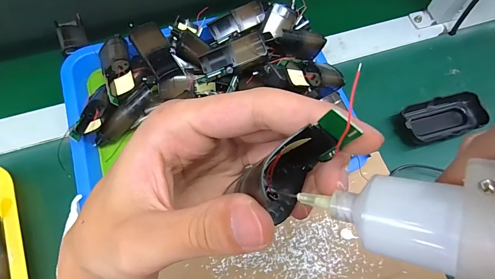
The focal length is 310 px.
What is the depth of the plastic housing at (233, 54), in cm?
36.2
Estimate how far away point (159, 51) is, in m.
0.36
